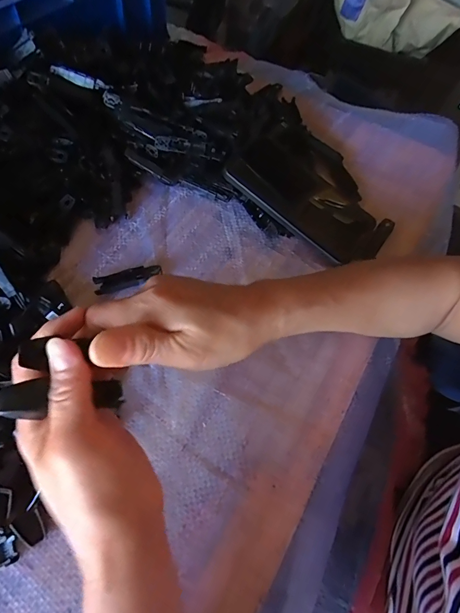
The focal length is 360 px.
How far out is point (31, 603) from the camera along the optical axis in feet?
0.808

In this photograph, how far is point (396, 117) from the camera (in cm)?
50.3

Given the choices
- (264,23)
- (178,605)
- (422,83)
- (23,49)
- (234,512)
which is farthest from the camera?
(422,83)

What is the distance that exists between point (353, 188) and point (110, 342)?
35.0 cm

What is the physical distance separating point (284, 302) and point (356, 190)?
0.828ft

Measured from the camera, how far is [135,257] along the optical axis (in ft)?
1.212

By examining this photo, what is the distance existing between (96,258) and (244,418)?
0.214 metres

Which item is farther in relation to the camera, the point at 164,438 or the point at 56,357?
the point at 164,438

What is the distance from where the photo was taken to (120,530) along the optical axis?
0.584 feet

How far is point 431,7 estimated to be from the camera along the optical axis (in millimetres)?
885

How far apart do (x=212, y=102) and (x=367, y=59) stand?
0.857 meters

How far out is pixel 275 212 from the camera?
1.225 ft

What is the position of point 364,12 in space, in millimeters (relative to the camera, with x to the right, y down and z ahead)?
(324, -716, 853)

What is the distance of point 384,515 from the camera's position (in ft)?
1.222

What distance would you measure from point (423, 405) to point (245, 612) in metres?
0.318

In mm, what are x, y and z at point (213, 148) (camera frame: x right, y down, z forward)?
(-20, -177, 396)

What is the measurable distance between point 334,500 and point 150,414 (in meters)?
0.165

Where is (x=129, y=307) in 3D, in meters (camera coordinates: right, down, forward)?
(-0.059, 0.000, 0.209)

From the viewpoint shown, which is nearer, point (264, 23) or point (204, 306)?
point (204, 306)

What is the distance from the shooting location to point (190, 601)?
0.246 metres

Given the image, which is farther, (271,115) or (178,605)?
(271,115)

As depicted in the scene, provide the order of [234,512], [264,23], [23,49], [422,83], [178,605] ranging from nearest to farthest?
1. [178,605]
2. [234,512]
3. [23,49]
4. [264,23]
5. [422,83]

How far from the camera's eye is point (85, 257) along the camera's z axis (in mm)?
367
